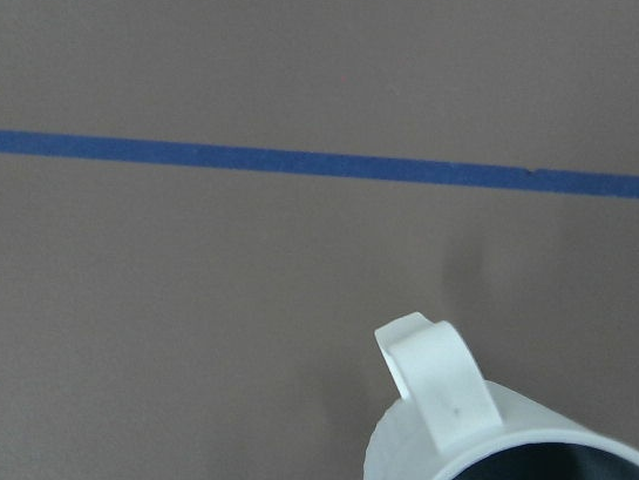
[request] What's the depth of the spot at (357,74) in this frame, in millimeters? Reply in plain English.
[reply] Roughly 235 millimeters from the viewpoint.
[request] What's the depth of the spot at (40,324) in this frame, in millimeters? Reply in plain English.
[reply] Roughly 246 millimeters from the viewpoint.
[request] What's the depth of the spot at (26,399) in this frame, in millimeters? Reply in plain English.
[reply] Roughly 248 millimeters from the viewpoint.
